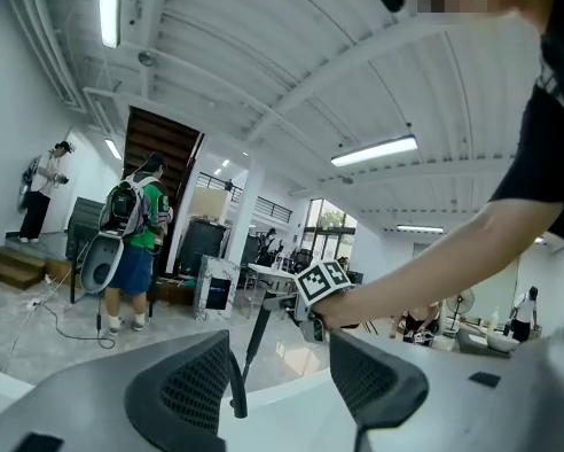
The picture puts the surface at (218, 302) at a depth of 2.07 m.
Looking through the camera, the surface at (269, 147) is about 3.11 m away.
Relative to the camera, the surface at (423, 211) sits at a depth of 3.48 m.
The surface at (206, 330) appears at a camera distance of 1.71 m.
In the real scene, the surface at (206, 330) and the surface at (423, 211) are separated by 4.91 m, point to point.
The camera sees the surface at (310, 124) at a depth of 2.32 m.
